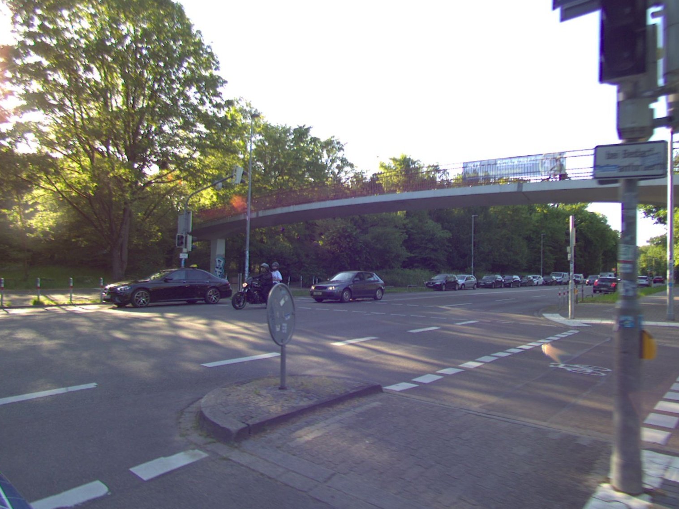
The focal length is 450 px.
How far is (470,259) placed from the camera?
182ft

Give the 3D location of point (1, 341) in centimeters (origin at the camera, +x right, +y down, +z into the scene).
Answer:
(-588, 147, 788)

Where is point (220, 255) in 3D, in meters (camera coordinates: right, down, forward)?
(-10.45, 0.12, 39.63)

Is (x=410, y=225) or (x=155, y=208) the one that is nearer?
(x=155, y=208)

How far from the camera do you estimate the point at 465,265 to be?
2152 inches

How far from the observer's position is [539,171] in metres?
20.5

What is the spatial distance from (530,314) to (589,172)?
747 centimetres

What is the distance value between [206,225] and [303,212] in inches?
433

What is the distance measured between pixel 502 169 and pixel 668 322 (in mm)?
10426

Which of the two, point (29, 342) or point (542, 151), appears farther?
point (542, 151)

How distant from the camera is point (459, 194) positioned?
23.6 metres

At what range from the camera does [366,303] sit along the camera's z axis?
59.3 feet

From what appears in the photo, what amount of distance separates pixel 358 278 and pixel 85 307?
10561 millimetres

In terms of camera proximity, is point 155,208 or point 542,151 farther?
point 155,208

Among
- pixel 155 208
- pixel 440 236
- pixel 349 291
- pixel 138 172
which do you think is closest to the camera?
pixel 349 291

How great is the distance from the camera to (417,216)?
5517 cm

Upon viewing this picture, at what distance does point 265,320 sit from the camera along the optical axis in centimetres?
1197

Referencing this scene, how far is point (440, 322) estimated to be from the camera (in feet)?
41.9

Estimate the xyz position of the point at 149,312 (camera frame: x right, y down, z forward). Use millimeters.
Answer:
(-5379, 1614, 12799)

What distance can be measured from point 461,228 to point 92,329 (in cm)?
5940

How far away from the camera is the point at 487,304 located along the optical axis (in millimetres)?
19919

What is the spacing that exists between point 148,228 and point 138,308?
26374 millimetres

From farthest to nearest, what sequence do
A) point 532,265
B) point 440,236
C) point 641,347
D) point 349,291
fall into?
point 532,265 > point 440,236 > point 349,291 > point 641,347
